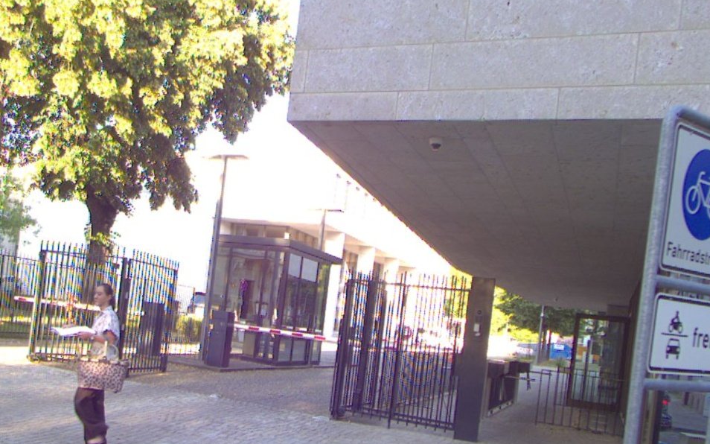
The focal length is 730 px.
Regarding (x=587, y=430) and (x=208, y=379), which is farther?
(x=208, y=379)

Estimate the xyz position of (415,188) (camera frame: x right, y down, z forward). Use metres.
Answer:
(0.69, -0.36, 9.14)

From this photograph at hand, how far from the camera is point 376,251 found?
6890 cm

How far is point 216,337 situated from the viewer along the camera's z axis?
1517cm

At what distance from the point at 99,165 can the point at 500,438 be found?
14956mm

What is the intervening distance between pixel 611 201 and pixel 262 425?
15.8ft

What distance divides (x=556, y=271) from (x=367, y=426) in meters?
7.78

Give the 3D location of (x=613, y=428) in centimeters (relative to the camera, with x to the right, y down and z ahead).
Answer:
(480, 378, 1438)

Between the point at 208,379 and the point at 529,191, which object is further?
the point at 208,379

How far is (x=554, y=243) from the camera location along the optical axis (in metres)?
12.6

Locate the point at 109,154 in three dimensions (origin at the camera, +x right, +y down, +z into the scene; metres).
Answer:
(-7.09, -1.91, 20.79)

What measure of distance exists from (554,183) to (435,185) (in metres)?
1.30

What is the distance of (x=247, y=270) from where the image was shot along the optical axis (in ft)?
135

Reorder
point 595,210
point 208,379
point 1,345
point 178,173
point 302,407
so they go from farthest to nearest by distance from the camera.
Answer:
point 178,173
point 1,345
point 208,379
point 302,407
point 595,210

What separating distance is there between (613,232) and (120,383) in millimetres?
7356

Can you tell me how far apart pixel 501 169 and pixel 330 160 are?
5.68ft

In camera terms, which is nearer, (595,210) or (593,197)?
(593,197)

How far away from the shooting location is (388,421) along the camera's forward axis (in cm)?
1093

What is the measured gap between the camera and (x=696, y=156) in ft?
11.4

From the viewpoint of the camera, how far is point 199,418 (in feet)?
29.8

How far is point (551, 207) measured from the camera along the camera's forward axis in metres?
9.49

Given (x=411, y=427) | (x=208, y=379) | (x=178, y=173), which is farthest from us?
(x=178, y=173)

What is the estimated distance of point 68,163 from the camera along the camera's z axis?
18628 mm
